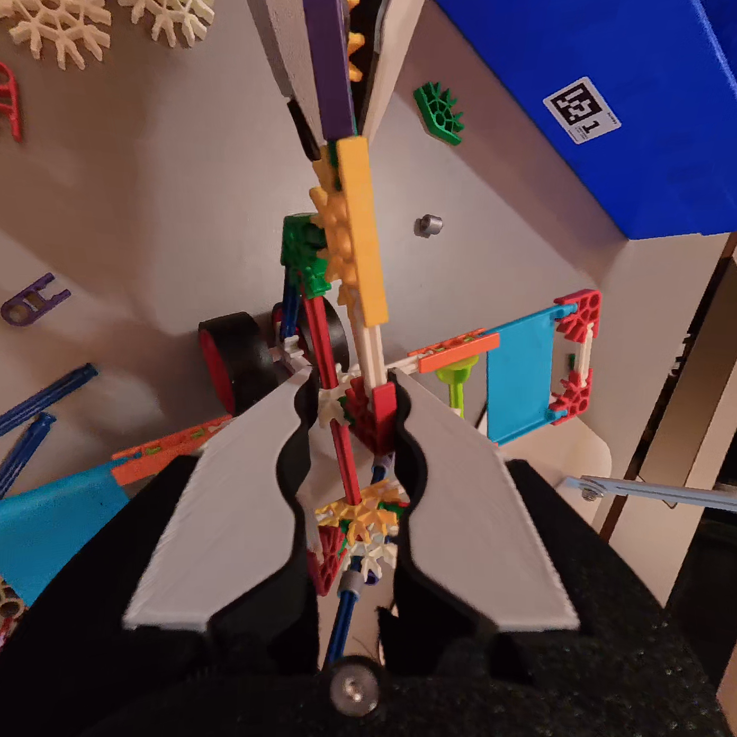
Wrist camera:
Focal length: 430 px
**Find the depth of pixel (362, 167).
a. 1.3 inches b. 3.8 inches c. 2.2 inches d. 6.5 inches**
b

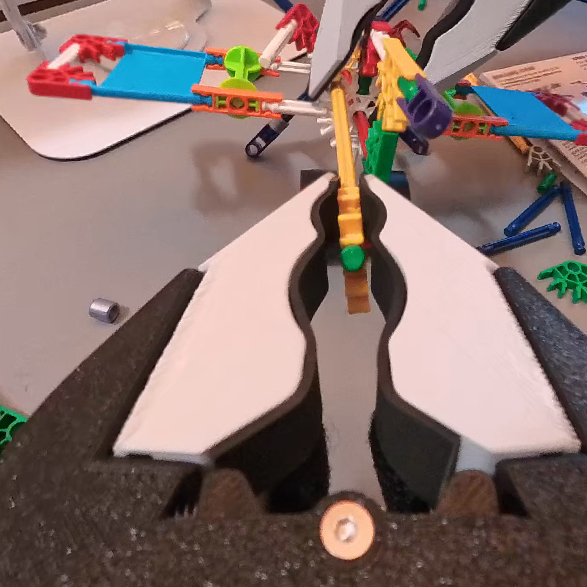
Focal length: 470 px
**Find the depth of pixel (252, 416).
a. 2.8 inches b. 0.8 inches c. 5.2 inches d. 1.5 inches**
a

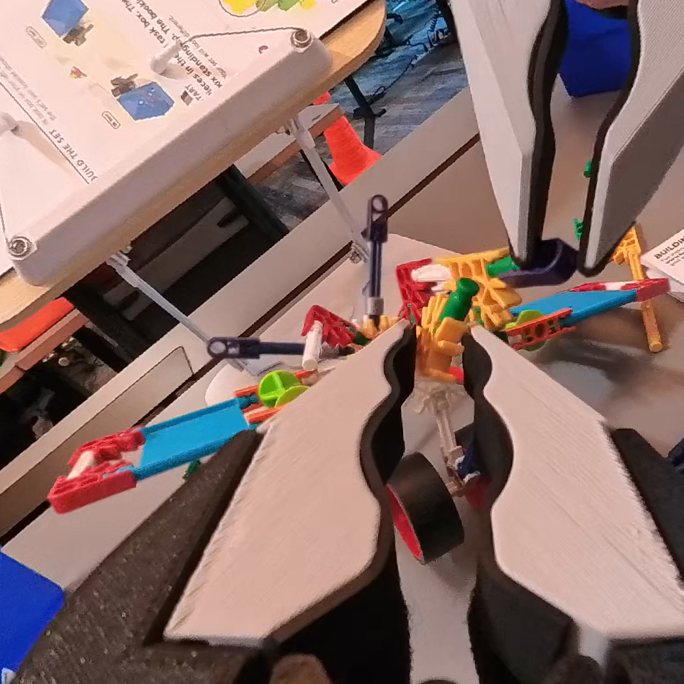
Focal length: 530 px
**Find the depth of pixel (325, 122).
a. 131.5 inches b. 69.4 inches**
b

